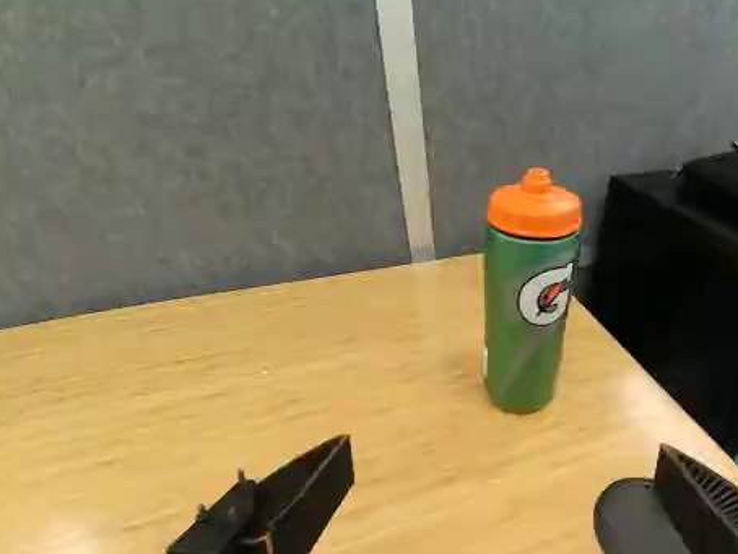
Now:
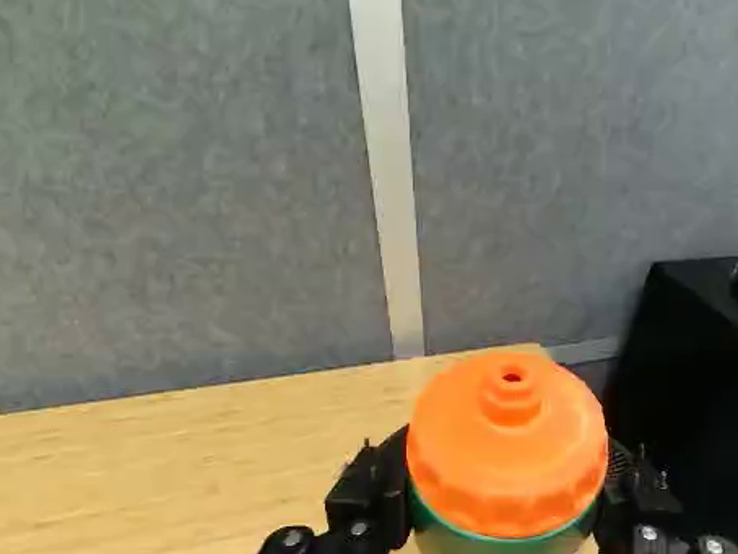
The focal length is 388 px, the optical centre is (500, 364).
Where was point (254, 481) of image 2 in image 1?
[326, 332]
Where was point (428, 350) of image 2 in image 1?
[436, 254]
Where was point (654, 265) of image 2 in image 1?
[611, 178]
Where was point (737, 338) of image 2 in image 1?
[672, 218]
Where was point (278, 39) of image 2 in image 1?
[323, 3]
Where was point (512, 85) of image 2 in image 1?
[489, 30]
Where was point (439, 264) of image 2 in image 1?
[442, 179]
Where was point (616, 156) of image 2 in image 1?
[573, 85]
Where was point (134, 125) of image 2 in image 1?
[223, 71]
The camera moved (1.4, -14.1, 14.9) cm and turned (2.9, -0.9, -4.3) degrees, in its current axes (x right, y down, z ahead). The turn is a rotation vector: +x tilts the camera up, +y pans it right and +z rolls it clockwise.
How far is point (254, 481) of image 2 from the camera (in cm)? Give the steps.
Same point in image 1: (326, 332)
Lens distortion: small
Corrected for the turn = (326, 332) rotated by (-2.9, 0.9, 4.3) degrees = (336, 339)
Shift in y = 339 - 481 = -142 px
Pixels from centre = 339 - 364 = -25 px
Depth = (focal length × move down - pixels from centre × move ahead) / shift = (388 × (-14.1) - (-25) × 14.9) / (-142) = (-5470.8 - (-372.5)) / (-142) = -5098.3 / (-142) = 35.9 cm
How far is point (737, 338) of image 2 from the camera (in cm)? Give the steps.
Same point in image 1: (672, 218)
Lens distortion: small
Corrected for the turn = (672, 218) rotated by (-2.9, 0.9, 4.3) degrees = (686, 252)
Shift in y = 252 - 338 = -86 px
Pixels from centre = 252 - 364 = -112 px
Depth = (focal length × move down - pixels from centre × move ahead) / shift = (388 × (-14.1) - (-112) × 14.9) / (-86) = (-5470.8 - (-1668.8)) / (-86) = -3802 / (-86) = 44.2 cm
